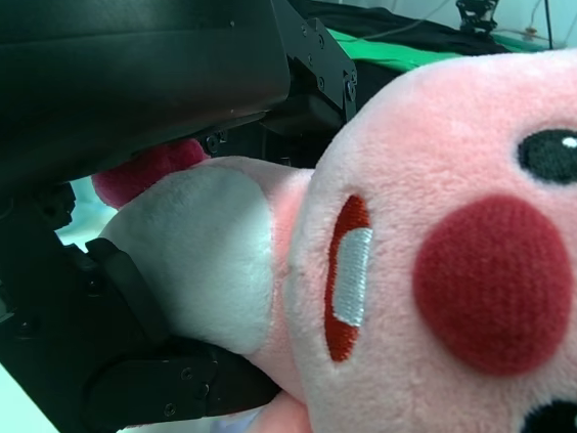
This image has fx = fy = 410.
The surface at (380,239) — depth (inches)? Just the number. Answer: 2.7
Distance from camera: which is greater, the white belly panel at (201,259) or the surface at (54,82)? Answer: white belly panel at (201,259)
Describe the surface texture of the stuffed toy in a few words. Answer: soft, short, fuzzy plush
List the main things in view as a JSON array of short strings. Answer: ["plush toy", "black robot gripper", "green fabric", "black fabric"]
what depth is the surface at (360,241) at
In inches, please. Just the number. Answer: 2.7
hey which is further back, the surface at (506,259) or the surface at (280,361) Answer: surface at (280,361)
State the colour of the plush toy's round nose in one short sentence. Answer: The plush toy's round nose is dark red.
